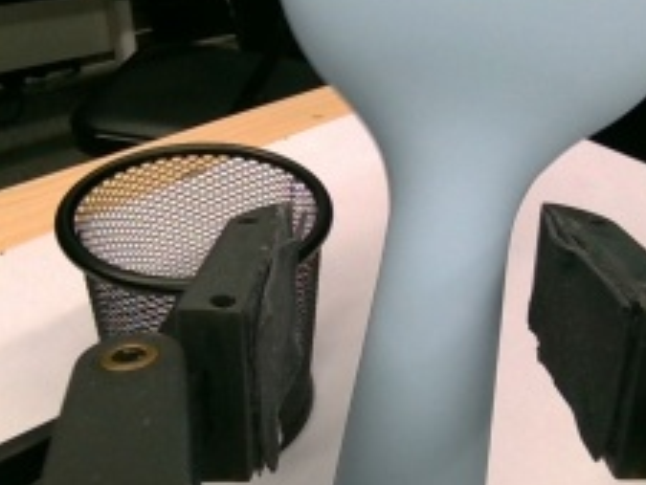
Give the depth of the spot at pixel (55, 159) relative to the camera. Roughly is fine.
68 in.
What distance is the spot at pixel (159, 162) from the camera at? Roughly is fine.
10 in.
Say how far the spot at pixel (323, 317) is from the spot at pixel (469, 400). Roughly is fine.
9 in.
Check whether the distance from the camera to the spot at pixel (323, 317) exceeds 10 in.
Yes.
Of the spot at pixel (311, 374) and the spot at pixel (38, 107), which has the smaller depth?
The spot at pixel (311, 374).
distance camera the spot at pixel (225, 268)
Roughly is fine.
4 in.
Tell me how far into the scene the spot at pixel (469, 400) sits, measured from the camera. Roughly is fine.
4 in.
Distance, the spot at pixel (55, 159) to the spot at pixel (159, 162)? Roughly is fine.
64 in.
